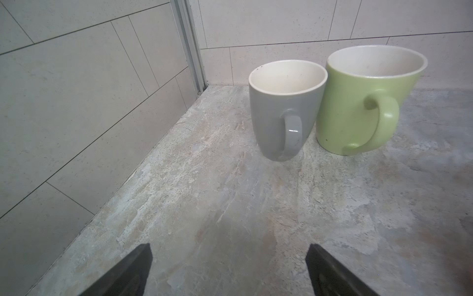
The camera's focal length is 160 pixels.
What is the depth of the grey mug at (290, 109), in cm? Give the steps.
Actual size ≈ 7.1 cm
Opposite edges: (250, 112), (318, 108)
Size in pixels = √((318 - 250)² + (112 - 108)²) = 68 px
Depth = focal length × actual size / size in pixels = 160 × 7.1 / 68 = 16.7 cm
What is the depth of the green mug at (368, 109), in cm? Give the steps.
Actual size ≈ 11.7 cm
Opposite edges: (361, 152), (380, 44)
Size in pixels = √((380 - 361)² + (152 - 44)²) = 110 px
Depth = focal length × actual size / size in pixels = 160 × 11.7 / 110 = 17.0 cm
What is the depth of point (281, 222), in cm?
17.7
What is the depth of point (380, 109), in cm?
14.0
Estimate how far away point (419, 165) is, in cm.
19.6
